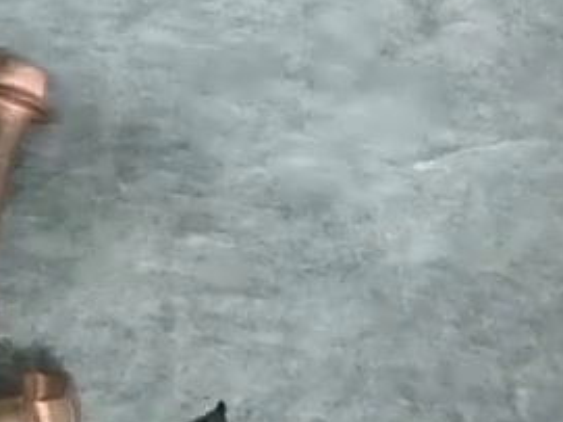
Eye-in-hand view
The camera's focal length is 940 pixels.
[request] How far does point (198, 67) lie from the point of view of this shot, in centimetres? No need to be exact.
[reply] 23 cm.
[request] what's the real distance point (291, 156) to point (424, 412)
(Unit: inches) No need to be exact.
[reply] ~3 in
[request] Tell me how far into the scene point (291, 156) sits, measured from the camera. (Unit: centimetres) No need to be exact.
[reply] I'd say 22 cm.
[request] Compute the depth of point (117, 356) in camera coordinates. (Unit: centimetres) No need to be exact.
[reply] I'd say 21 cm.
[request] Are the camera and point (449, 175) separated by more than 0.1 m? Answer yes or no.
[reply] yes
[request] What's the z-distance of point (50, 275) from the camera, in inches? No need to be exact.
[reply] 8 in from the camera.
